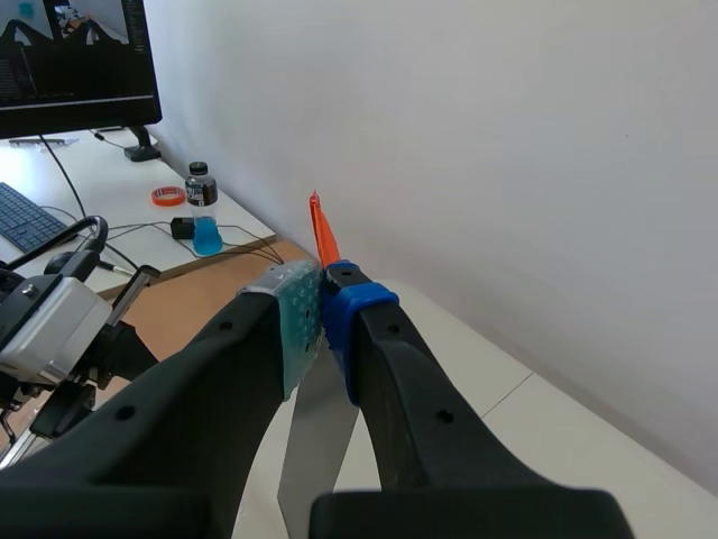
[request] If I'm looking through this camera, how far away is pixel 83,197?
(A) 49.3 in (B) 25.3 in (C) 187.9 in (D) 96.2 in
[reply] (A)
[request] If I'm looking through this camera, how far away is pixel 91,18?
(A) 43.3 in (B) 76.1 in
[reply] (A)
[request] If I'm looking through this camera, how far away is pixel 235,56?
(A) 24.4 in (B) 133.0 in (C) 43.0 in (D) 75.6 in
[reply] (C)
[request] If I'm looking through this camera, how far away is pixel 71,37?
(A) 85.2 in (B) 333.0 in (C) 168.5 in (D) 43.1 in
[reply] (D)
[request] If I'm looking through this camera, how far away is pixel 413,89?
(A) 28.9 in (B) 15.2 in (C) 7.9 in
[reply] (A)
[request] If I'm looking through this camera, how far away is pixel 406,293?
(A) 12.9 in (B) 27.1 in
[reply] (B)
